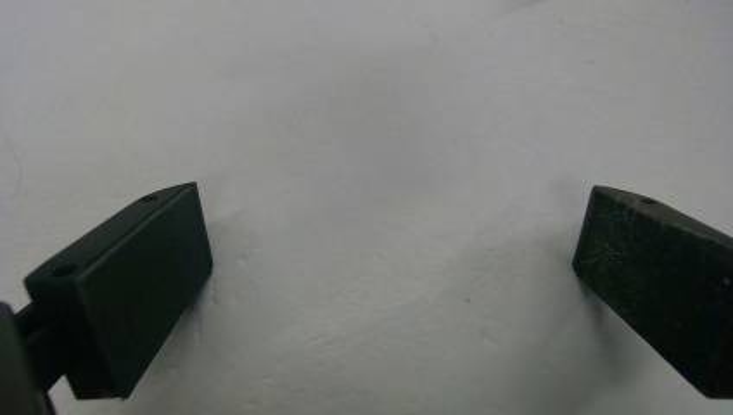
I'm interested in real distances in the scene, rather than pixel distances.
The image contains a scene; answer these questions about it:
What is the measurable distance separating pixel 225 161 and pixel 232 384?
78 millimetres

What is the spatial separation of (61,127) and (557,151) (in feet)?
0.636

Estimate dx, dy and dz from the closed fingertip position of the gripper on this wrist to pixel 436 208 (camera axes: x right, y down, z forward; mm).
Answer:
(16, -2, 27)

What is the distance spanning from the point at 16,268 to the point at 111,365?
0.326ft

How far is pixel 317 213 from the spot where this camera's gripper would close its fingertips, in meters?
0.038

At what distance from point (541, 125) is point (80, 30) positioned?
0.644 ft

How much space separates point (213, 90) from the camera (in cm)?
15.1

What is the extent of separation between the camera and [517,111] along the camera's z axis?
0.151 m

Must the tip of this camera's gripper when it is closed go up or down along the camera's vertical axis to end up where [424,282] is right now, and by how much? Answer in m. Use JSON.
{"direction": "down", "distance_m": 0.024}

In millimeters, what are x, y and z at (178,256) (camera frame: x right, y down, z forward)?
(-44, 11, 88)

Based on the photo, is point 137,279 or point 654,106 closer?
point 137,279

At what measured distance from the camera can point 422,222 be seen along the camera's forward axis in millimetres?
137

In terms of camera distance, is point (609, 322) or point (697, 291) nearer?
point (697, 291)

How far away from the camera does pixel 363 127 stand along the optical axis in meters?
0.147

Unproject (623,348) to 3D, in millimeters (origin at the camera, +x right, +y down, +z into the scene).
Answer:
(87, 47, 126)

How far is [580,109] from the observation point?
153 mm

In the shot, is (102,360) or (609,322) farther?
(609,322)

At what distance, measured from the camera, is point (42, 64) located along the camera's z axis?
0.152 meters

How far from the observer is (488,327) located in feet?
0.415

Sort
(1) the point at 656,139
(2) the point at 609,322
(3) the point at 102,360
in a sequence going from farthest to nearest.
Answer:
(1) the point at 656,139 → (2) the point at 609,322 → (3) the point at 102,360

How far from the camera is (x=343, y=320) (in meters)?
0.127

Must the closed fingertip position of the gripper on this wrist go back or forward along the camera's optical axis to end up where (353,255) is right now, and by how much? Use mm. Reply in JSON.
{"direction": "forward", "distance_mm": 21}

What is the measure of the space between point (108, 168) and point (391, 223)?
0.108 meters

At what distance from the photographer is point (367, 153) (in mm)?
144

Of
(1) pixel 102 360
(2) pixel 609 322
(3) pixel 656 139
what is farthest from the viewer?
(3) pixel 656 139

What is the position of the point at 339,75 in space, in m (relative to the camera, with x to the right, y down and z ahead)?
(-0.011, -0.054, 0.154)

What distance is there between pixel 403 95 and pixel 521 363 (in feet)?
0.352
